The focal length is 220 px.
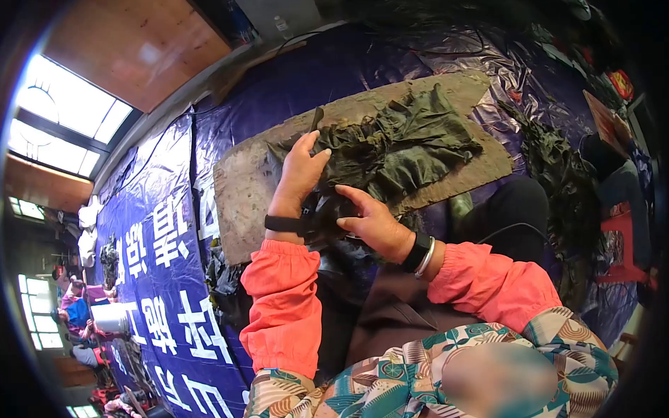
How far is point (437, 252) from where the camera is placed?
28.2 cm

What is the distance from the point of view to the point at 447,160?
39.4 centimetres

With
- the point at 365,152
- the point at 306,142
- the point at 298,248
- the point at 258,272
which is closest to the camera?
the point at 258,272

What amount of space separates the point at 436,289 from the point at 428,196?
181 mm

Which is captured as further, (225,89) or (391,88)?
(225,89)

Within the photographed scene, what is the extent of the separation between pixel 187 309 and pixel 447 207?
1.412 metres

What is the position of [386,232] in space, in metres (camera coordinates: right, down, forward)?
(0.073, 0.033, 0.299)

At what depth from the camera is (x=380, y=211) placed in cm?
31.9

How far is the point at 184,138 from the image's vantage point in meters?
1.151

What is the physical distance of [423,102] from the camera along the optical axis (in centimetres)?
42.1

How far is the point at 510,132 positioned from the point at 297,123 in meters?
0.924

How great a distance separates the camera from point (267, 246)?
0.998 feet

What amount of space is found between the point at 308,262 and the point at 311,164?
15.0 centimetres

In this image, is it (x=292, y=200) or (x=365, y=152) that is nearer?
(x=292, y=200)

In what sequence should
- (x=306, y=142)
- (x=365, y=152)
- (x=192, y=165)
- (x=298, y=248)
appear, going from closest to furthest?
1. (x=298, y=248)
2. (x=306, y=142)
3. (x=365, y=152)
4. (x=192, y=165)

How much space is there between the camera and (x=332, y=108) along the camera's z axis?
47.0cm

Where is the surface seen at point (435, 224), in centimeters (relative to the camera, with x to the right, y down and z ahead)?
(37.3, 5.8, 74.7)

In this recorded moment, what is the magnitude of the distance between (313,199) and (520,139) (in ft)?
3.217

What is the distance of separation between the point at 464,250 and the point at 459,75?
457 millimetres

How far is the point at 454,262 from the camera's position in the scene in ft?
0.881

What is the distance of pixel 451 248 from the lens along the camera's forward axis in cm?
28.5

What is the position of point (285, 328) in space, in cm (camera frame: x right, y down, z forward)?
(-6.5, 15.8, 25.3)

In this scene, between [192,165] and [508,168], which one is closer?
[508,168]
